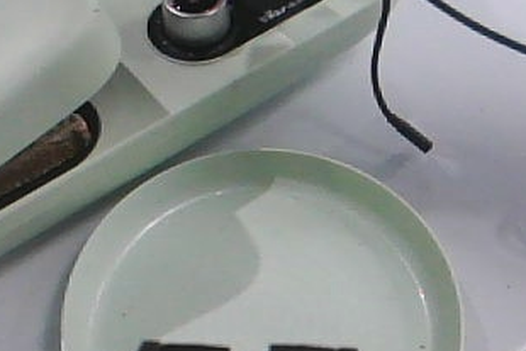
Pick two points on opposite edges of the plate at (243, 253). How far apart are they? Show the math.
Actual span ≈ 18.3 cm
Edges: (74, 267), (460, 313)
Span in pixels = sqrt((460 - 74)^2 + (313 - 267)^2) = 389 px
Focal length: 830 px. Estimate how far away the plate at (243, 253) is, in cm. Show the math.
Distance = focal length * actual span / span in pixels = 830 * 18.3 / 389 = 39.0 cm
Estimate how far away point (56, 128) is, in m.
0.36
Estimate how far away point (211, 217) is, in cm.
42.7
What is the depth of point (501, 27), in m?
0.51
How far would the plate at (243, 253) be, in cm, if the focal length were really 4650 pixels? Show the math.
Distance = focal length * actual span / span in pixels = 4650 * 18.3 / 389 = 218.8 cm
